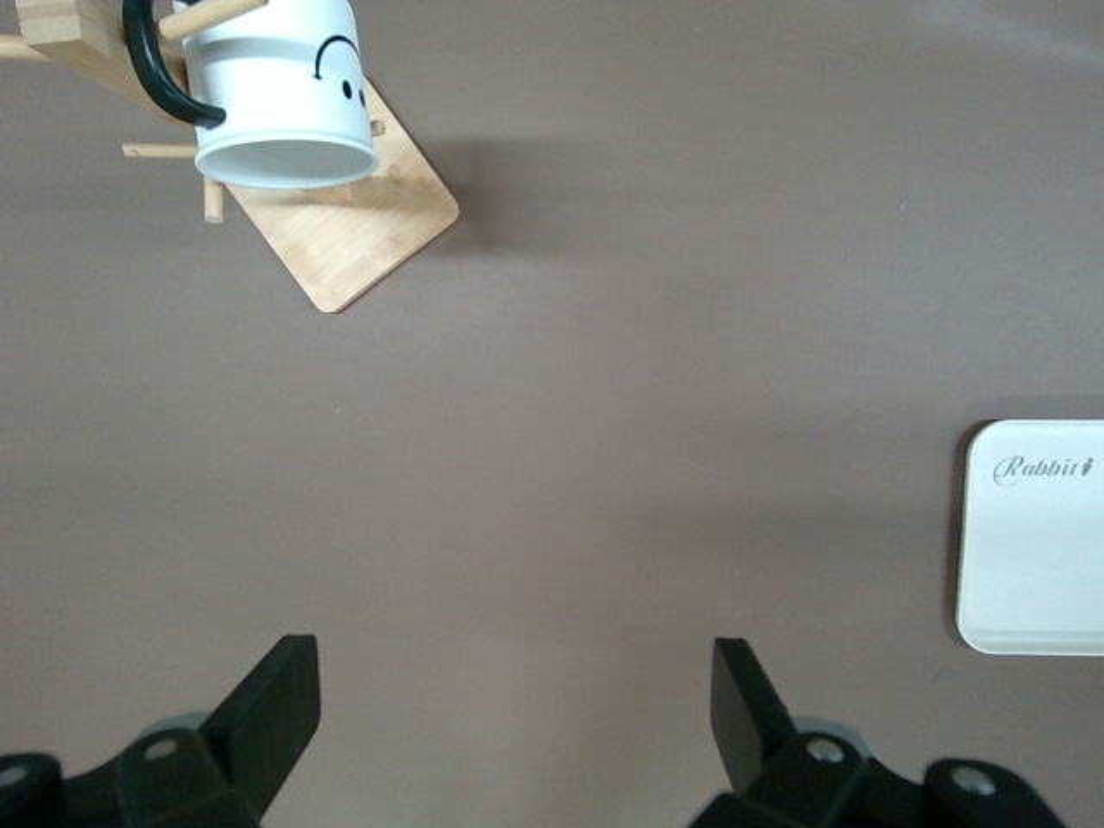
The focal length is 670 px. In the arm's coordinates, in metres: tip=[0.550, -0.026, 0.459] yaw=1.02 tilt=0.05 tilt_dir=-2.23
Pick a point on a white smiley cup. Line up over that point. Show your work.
White smiley cup: pixel (278, 111)
Where the gripper would land: (572, 446)
Offset right in the picture ~ -0.131 m
Offset up in the picture ~ 0.201 m
Picture right, in the arm's axes = (cos(yaw), sin(yaw)) = (cos(1.02), sin(1.02)) = (0.523, 0.852)
Picture up, in the arm's axes = (-sin(yaw), cos(yaw)) = (-0.852, 0.523)
Move = offset right * picture right + offset up * picture up = -0.131 * (0.523, 0.852) + 0.201 * (-0.852, 0.523) = (-0.240, -0.006) m
New position = tip + move = (0.550, -0.026) + (-0.240, -0.006) = (0.310, -0.032) m
Length of the move = sqrt((-0.240)**2 + (-0.006)**2) = 0.240 m
Lined up before moving (within 0.02 m)? 0.240 >= 0.02, so no
